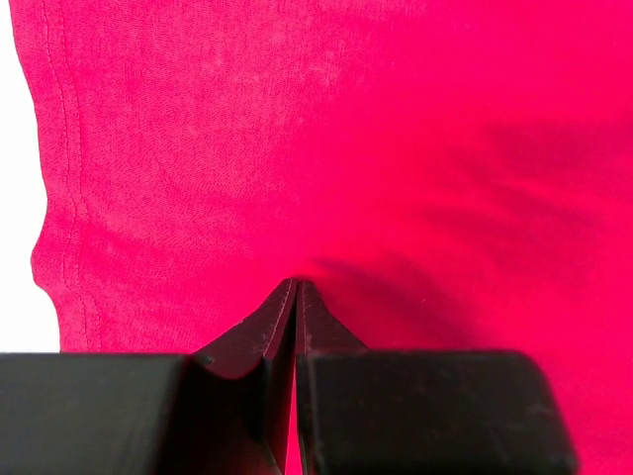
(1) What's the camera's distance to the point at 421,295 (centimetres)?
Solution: 13.9 centimetres.
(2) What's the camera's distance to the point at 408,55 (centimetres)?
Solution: 12.3 centimetres.
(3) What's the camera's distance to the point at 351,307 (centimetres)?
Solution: 14.4 centimetres.
